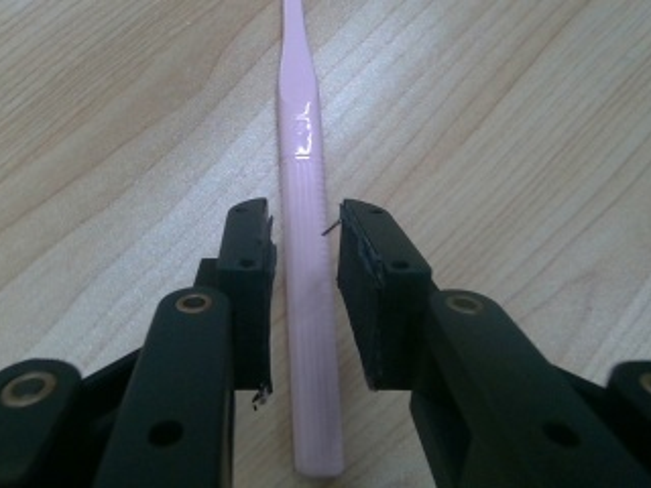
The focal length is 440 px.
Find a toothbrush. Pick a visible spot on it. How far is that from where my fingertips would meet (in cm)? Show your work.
Where the fingertips would meet: at (316, 252), depth ≈ 11.2 cm
Toothbrush: at (316, 421), depth ≈ 12.1 cm
Ahead = object depth - fingertip depth = 12.1 - 11.2 = 0.9 cm
Right of the fingertips ≈ 0.1 cm
Down from the fingertips ≈ 4.7 cm
Straight-line distance = √(ahead² + right² + down²) = √(0.9² + 0.1² + 4.7²) = 4.8 cm
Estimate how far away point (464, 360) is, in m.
0.06
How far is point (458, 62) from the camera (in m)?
0.14
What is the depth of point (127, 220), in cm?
13.0
